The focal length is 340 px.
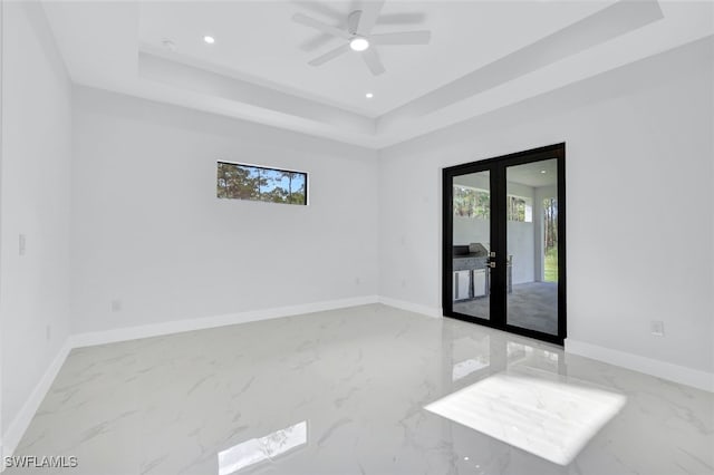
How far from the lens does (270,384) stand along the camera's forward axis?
279 centimetres

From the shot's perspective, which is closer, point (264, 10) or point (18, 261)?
point (18, 261)

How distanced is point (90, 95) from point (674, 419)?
601 cm

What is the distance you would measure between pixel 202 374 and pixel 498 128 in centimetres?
431

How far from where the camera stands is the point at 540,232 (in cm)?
405

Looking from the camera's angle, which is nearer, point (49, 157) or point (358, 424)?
point (358, 424)

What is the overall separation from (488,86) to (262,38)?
2.44 metres

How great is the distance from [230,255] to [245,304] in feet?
2.41

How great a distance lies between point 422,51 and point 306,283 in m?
3.59

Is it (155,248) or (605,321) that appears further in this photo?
(155,248)

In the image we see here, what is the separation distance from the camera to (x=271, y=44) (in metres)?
3.40

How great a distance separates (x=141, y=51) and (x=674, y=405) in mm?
5648

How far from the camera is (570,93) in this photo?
3605 millimetres

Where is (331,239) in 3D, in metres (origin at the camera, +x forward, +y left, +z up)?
(5.71, 0.42, -0.03)

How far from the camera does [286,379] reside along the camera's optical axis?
2881 millimetres

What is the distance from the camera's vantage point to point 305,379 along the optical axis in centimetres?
289

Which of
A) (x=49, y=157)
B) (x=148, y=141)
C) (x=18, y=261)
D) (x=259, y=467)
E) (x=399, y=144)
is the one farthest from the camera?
(x=399, y=144)

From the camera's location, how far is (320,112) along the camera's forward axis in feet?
15.9

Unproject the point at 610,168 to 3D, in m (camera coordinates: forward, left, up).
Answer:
(3.32, -2.49, 0.67)

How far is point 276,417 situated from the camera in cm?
227

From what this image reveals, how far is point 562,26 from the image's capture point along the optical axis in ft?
10.1

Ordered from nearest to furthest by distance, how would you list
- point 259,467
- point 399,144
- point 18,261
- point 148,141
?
point 259,467 < point 18,261 < point 148,141 < point 399,144

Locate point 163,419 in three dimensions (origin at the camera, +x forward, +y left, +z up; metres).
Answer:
(2.25, 1.28, -1.21)
